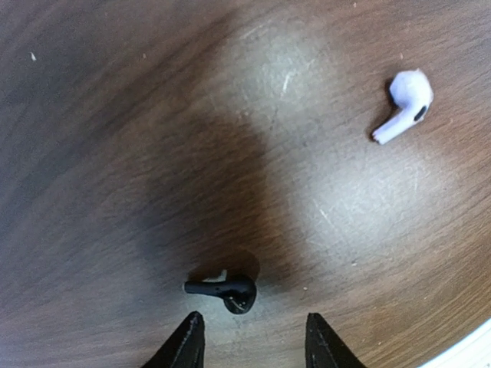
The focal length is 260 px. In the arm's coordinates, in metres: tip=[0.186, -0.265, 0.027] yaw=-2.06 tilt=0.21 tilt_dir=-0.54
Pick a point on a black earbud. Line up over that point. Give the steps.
Black earbud: pixel (238, 291)
Spot straight below the gripper: (254, 304)
Error right in the image ≈ -0.007 m
Error up in the image ≈ 0.007 m
Image right, in the arm's axes = (cos(yaw), sin(yaw)) = (cos(-2.06), sin(-2.06)) = (-0.470, -0.883)
Image up, in the arm's axes = (-sin(yaw), cos(yaw)) = (0.883, -0.470)
Move = error right * image right + error up * image up = -0.007 * (-0.470, -0.883) + 0.007 * (0.883, -0.470) = (0.009, 0.003) m
Goal = tip + move = (0.186, -0.265) + (0.009, 0.003) = (0.195, -0.262) m
Length of the move = sqrt(0.009^2 + 0.003^2) = 0.009 m
Lined up already (within 0.02 m)? 0.009 < 0.02, so yes
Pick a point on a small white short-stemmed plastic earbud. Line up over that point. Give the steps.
Small white short-stemmed plastic earbud: pixel (411, 92)
Spot straight below the gripper: (254, 304)
Error right in the image ≈ 0.057 m
Error up in the image ≈ 0.091 m
Image right, in the arm's axes = (cos(yaw), sin(yaw)) = (cos(-2.06), sin(-2.06)) = (-0.470, -0.883)
Image up, in the arm's axes = (-sin(yaw), cos(yaw)) = (0.883, -0.470)
Move = error right * image right + error up * image up = 0.057 * (-0.470, -0.883) + 0.091 * (0.883, -0.470) = (0.054, -0.093) m
Goal = tip + move = (0.186, -0.265) + (0.054, -0.093) = (0.240, -0.358) m
Length of the move = sqrt(0.054^2 + (-0.093)^2) = 0.108 m
Lined up already (within 0.02 m)? 0.108 >= 0.02, so no
